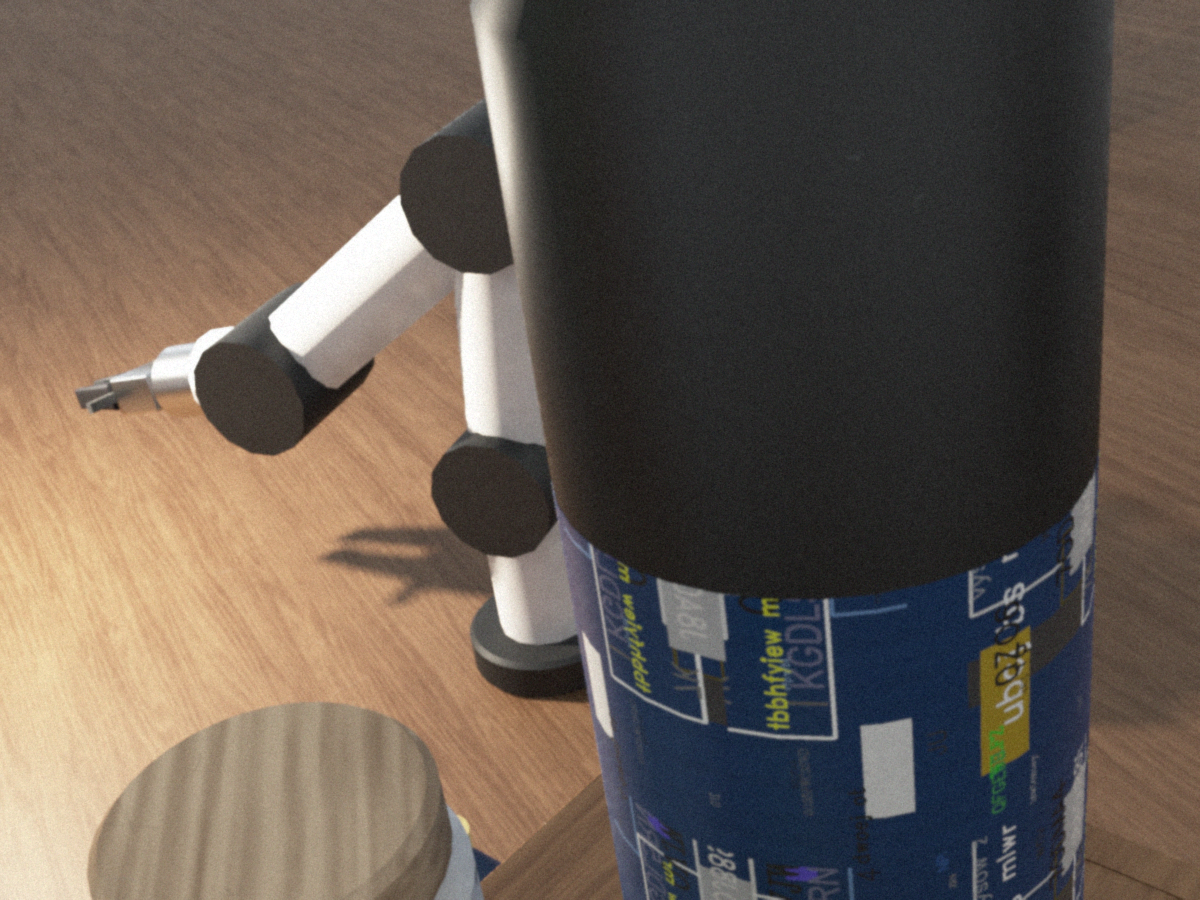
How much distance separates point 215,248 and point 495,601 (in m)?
1.149

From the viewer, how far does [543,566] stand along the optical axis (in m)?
1.194

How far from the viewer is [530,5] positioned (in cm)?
18.9

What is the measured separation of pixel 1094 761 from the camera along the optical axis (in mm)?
1082

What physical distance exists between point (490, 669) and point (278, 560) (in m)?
0.327

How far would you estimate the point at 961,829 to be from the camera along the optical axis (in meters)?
0.235

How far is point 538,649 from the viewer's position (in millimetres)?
1225

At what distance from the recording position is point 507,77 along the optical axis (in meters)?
0.197

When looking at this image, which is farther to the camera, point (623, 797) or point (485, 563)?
point (485, 563)

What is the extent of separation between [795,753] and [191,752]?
0.346ft

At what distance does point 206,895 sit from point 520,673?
99.1cm

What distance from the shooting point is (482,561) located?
1.413 meters

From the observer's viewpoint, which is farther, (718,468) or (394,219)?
(394,219)

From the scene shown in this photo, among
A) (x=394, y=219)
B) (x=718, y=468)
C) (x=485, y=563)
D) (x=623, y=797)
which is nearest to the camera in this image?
(x=718, y=468)

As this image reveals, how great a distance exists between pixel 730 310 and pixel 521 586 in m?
1.024

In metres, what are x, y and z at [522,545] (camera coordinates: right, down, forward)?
(-0.059, 0.073, 1.158)

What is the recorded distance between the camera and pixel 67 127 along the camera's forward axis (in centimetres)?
294.7

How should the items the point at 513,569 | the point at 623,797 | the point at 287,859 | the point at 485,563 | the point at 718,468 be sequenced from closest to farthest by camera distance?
the point at 718,468
the point at 287,859
the point at 623,797
the point at 513,569
the point at 485,563

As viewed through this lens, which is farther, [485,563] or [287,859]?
[485,563]

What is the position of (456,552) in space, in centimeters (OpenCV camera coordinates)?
(-13.6, 9.7, 143.3)

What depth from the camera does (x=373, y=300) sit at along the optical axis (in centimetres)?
110.7

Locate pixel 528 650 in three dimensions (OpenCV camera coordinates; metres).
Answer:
(-0.058, 0.163, 1.226)

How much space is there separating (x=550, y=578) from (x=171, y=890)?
3.183 feet
